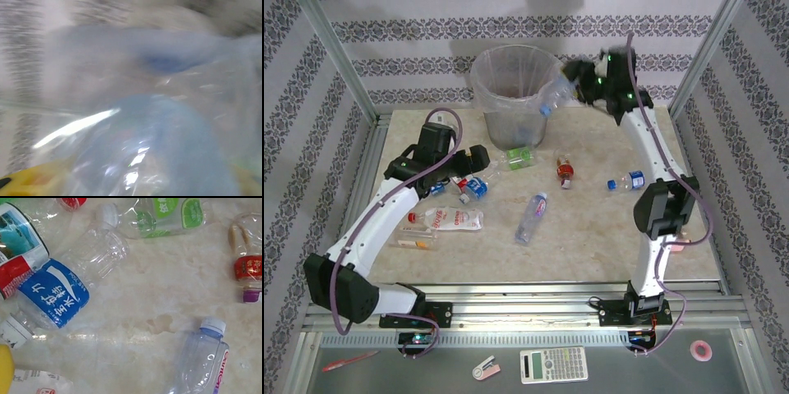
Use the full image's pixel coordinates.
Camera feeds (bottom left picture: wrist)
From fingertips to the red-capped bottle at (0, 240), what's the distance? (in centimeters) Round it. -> 20
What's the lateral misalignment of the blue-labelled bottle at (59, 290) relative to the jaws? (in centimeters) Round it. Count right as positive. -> -8
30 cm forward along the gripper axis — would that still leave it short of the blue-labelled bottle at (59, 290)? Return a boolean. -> False
